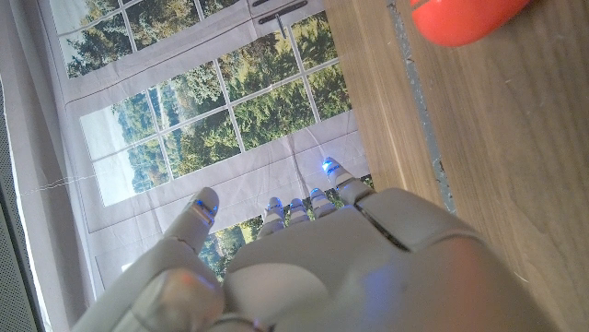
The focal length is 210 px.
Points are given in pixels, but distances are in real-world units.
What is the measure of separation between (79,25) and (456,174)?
0.890m

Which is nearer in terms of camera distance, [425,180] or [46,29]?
[425,180]

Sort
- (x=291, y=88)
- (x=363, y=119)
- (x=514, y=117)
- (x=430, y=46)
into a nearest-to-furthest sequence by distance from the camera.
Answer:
(x=514, y=117) < (x=430, y=46) < (x=363, y=119) < (x=291, y=88)

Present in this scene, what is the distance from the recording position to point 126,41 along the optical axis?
1.784 ft

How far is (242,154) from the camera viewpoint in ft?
1.669

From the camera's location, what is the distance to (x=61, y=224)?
53.1 cm

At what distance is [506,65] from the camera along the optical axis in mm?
130

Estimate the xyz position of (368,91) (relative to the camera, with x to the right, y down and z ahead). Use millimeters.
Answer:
(139, -128, 364)

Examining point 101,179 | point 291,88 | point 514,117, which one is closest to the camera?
point 514,117

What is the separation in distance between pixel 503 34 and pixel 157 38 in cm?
67.0

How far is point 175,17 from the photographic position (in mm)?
532

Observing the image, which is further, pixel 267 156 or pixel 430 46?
pixel 267 156

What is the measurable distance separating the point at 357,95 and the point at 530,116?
0.320 m

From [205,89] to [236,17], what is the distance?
0.596 feet

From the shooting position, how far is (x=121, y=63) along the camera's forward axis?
1.783 feet

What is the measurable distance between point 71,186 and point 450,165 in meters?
0.813

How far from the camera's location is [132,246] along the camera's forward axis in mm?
527

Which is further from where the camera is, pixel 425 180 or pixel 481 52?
pixel 425 180

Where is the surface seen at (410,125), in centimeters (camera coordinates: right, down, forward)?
(15.2, -5.2, 25.9)

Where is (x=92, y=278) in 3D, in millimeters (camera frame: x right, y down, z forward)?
(-511, 254, 534)

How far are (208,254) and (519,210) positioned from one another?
541mm

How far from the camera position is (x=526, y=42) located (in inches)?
4.57

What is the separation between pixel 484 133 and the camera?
159 millimetres
